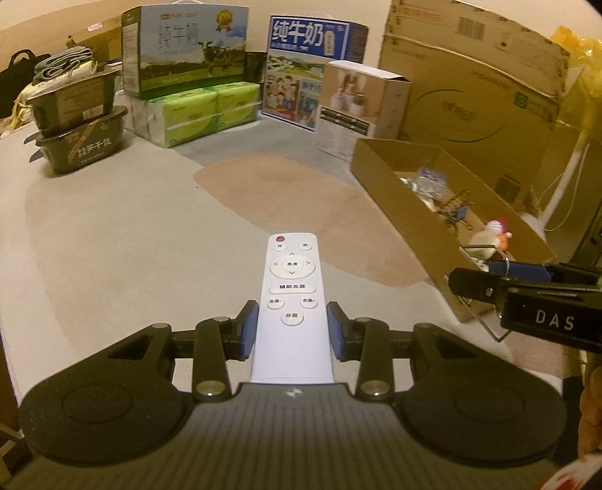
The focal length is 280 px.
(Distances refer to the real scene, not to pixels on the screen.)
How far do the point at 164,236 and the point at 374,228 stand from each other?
10.81 inches

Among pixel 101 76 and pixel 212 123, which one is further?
pixel 212 123

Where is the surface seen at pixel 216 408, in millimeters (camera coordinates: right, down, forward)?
(-17, 38, 53)

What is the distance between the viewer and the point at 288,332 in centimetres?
12.9

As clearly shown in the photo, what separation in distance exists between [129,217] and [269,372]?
0.319 meters

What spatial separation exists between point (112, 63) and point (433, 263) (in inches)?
54.91

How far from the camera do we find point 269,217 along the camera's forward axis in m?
0.367

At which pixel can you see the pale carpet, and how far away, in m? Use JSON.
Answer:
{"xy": [113, 245], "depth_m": 0.290}

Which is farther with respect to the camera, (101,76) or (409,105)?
(409,105)

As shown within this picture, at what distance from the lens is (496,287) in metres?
0.115

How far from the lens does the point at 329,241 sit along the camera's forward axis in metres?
0.345

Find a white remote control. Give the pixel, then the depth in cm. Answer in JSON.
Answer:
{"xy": [292, 297], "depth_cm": 15.1}

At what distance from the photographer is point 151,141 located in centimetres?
51.1

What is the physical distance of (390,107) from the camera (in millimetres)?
458

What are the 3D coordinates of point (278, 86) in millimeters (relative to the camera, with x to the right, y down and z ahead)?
(-36, -378, 628)

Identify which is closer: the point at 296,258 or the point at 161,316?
the point at 296,258

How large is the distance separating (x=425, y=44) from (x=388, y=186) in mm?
342

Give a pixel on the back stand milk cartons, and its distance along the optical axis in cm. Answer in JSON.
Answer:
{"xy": [188, 52], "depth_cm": 46.1}

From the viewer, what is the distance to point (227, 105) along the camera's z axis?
1.814 feet

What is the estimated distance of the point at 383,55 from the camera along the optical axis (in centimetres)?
48.7

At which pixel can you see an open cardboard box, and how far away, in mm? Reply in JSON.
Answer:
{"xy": [395, 203], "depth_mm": 371}
